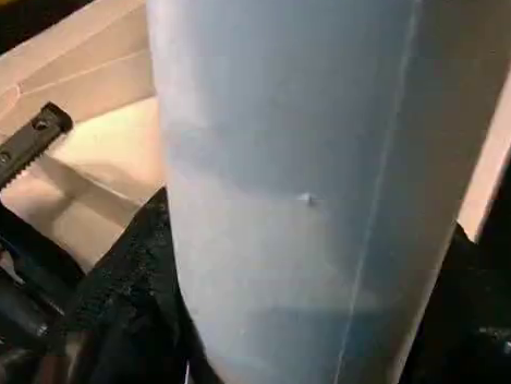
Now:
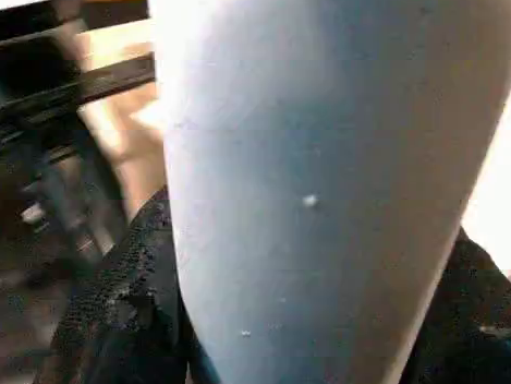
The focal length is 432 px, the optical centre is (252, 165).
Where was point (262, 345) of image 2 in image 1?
moved
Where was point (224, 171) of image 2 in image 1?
moved
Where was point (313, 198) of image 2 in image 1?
moved
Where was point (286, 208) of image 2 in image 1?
moved
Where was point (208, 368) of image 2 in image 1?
on the gripper
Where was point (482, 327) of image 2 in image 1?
on the gripper
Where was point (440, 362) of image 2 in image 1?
on the gripper
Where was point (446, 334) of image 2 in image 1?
on the gripper
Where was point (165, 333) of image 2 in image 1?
on the gripper
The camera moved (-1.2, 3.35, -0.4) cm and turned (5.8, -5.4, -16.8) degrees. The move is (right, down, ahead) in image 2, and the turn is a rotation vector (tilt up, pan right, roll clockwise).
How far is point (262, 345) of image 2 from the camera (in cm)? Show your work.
Same point in image 1: it moved, so can't triangulate
Depth ≈ 6.5 cm
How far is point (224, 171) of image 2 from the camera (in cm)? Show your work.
Same point in image 1: it moved, so can't triangulate
Depth ≈ 5.4 cm
